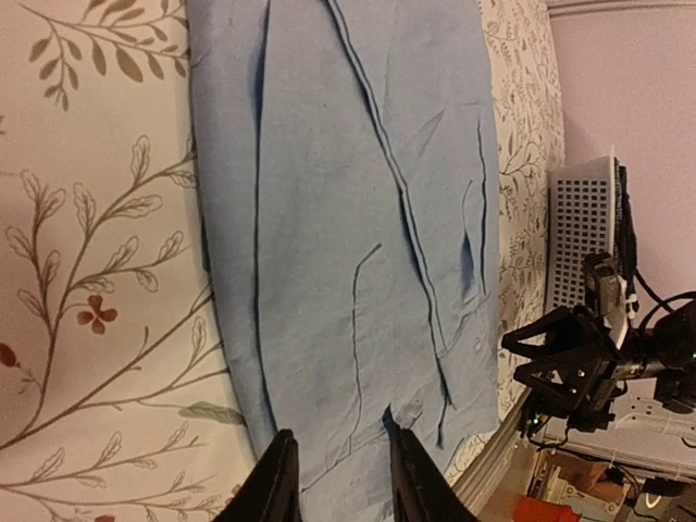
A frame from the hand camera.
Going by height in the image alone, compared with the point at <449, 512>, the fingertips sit higher.
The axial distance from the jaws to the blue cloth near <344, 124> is 0.103 meters.
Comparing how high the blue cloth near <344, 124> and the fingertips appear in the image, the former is higher.
